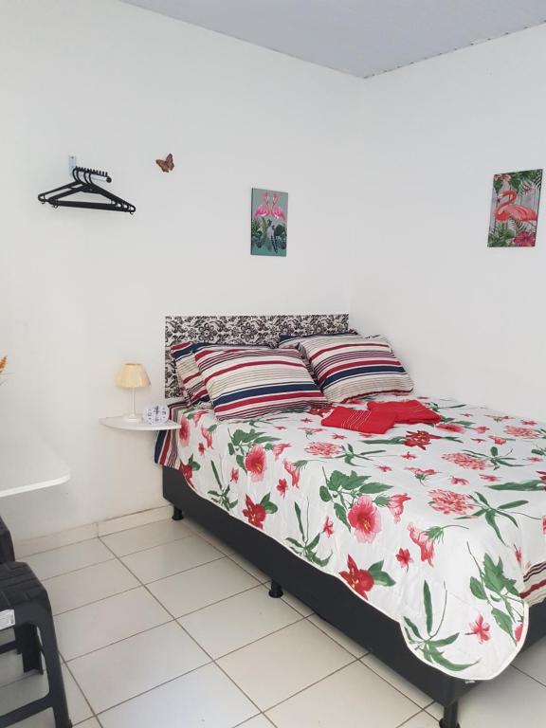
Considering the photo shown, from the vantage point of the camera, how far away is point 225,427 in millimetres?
2652

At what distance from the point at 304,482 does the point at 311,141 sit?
224cm

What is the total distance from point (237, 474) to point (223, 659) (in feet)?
2.39

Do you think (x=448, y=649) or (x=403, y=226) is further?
(x=403, y=226)

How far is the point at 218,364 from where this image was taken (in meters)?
2.88

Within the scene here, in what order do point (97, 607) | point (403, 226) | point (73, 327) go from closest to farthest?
point (97, 607)
point (73, 327)
point (403, 226)

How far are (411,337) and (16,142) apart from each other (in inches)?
93.0

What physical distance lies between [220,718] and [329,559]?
595mm

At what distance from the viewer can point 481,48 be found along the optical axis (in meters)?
3.01

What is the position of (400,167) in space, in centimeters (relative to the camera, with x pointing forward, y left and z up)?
(350, -78, 120)

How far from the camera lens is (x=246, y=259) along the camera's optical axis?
11.0 feet

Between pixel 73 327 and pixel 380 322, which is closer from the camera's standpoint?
pixel 73 327

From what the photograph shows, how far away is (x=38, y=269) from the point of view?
265 centimetres

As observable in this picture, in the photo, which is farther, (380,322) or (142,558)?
(380,322)

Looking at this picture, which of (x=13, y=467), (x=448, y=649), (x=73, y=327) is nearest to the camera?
(x=448, y=649)

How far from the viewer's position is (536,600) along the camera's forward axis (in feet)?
5.90

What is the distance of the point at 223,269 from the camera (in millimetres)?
3252

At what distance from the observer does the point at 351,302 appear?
3896mm

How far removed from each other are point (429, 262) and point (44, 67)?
223 centimetres

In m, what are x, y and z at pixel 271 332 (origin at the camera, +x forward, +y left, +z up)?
(3.50, 0.01, 0.19)

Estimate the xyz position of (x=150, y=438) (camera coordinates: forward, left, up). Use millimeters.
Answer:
(3135, 669, -406)

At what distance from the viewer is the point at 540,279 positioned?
2871 millimetres

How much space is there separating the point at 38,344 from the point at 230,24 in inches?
73.2
